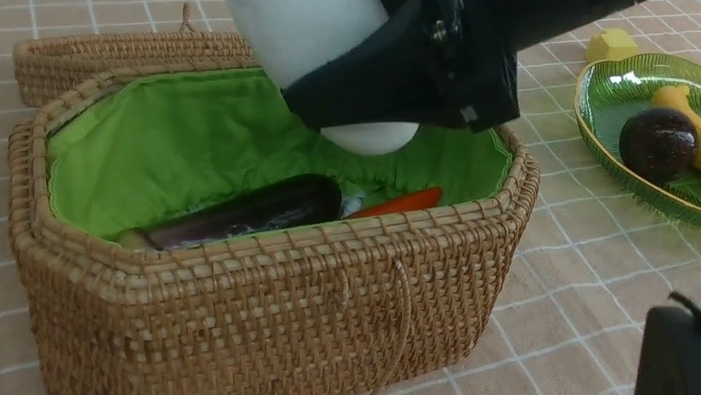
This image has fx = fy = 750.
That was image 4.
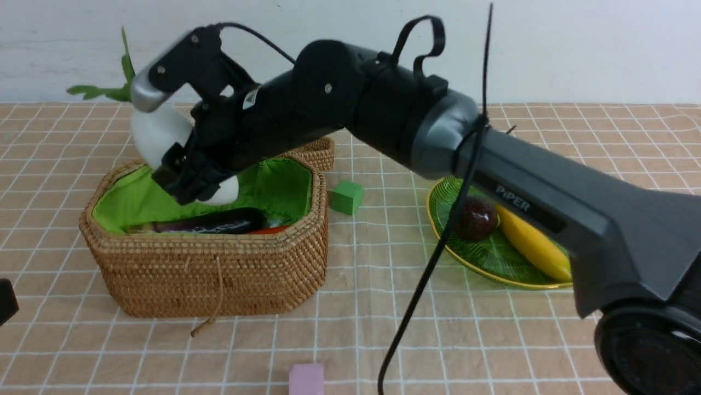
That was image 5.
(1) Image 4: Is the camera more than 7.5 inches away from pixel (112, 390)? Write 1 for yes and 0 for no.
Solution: 1
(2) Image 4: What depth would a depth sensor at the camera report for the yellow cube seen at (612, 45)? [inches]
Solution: 29.1 inches
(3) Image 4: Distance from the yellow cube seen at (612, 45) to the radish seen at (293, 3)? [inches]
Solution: 20.2 inches
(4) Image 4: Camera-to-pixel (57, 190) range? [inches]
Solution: 14.9 inches
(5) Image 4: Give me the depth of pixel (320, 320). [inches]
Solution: 14.6 inches
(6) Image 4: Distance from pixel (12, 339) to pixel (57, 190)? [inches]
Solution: 4.5 inches
